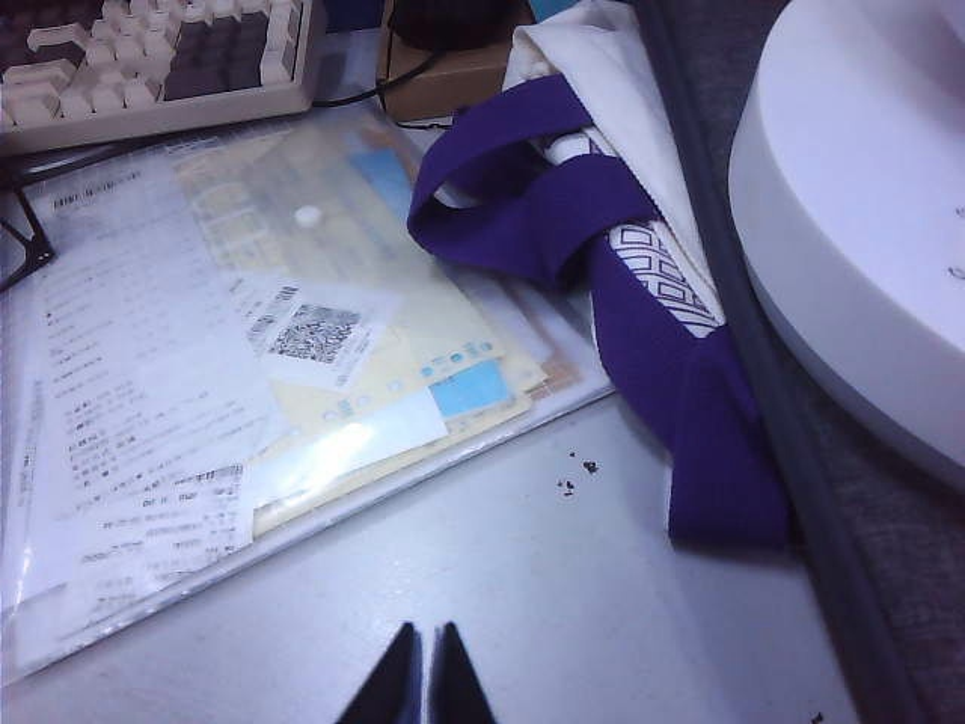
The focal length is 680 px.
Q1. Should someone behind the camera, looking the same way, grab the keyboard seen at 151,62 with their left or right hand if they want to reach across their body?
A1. Right.

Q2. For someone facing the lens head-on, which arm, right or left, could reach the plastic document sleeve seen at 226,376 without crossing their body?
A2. Right.

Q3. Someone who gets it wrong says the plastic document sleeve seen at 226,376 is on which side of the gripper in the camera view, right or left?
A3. Right.

